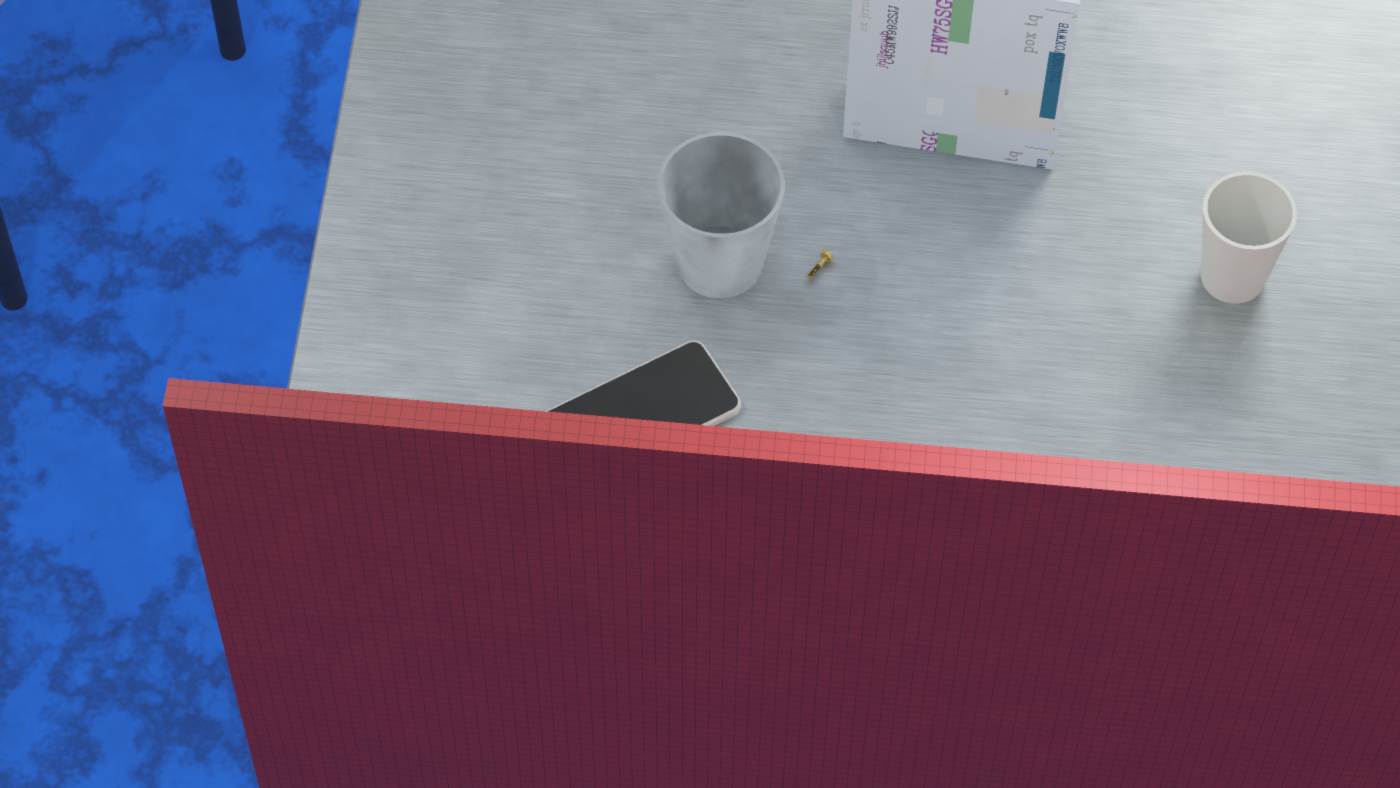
What's the camera depth reading for the bolt near (825, 258)? Round it.

The bolt near (825, 258) is at a depth of 2.5 meters.

How much distance lies between the spot at pixel (995, 123) and the cup near (720, 210), point to point? Round it.

A string stretched from the spot at pixel (995, 123) to the cup near (720, 210) would measure 0.2 meters.

Find the distance between the spot at pixel (943, 418) and the spot at pixel (719, 295). Round it.

Measured point to point, the spot at pixel (943, 418) and the spot at pixel (719, 295) are 0.2 meters apart.

Tell me the distance from the viewpoint to the cup near (720, 210). Round it.

Looking through the camera, the cup near (720, 210) is about 2.5 meters away.

What's the camera depth reading for the spot at pixel (995, 123)? Round it.

The depth at the spot at pixel (995, 123) is 2.5 meters.

Range to the spot at pixel (719, 295)? Round it.

From the lens, the spot at pixel (719, 295) is about 2.5 meters away.

The spot at pixel (673, 371) — depth? Round it.

Relative to the camera, the spot at pixel (673, 371) sits at a depth of 2.5 meters.

